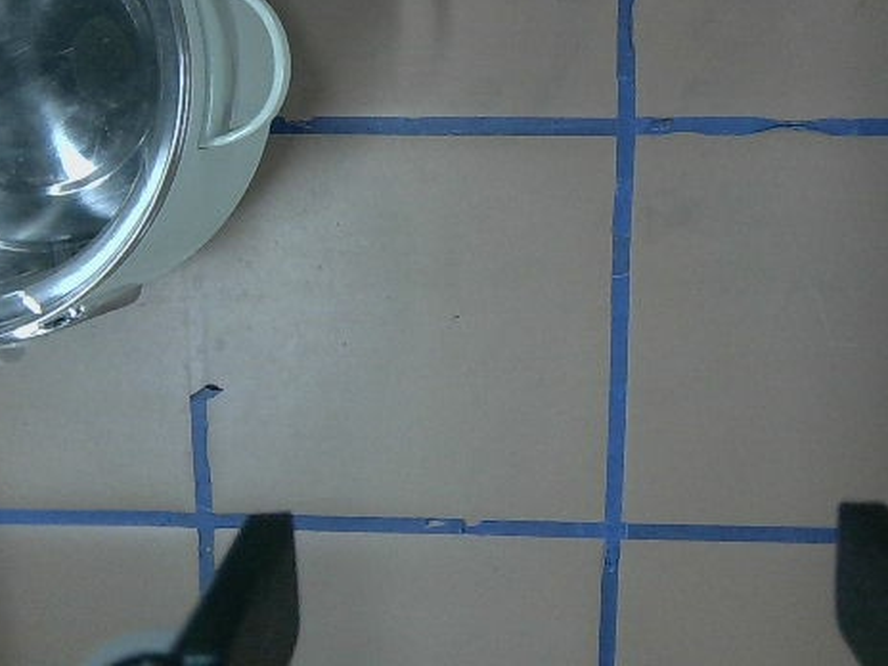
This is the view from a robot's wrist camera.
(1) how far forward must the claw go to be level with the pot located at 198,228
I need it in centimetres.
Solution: 28.1
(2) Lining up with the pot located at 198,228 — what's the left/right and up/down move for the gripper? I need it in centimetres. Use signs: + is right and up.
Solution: -15.8, 1.6
